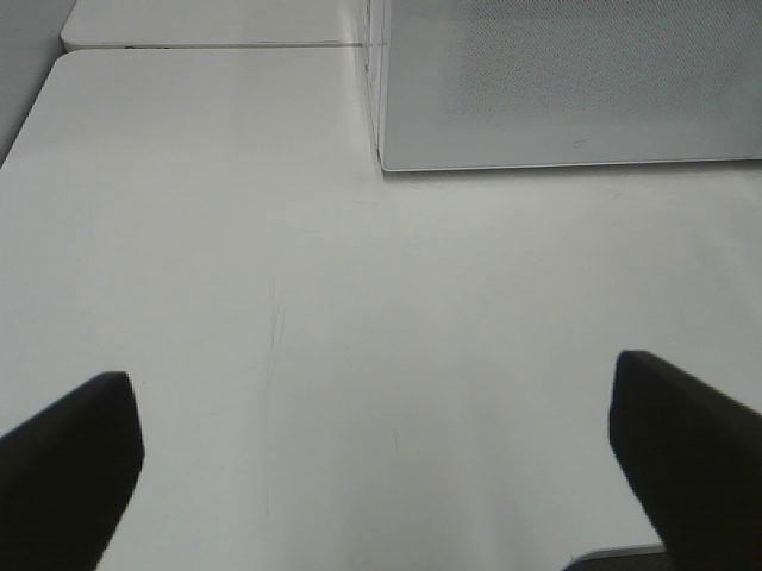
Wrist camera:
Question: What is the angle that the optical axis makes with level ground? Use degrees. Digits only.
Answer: 50

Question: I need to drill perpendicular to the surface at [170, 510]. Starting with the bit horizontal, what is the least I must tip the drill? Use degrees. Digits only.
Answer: 90

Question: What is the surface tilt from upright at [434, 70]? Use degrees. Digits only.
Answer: 1

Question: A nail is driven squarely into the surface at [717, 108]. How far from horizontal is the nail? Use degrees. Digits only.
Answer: 1

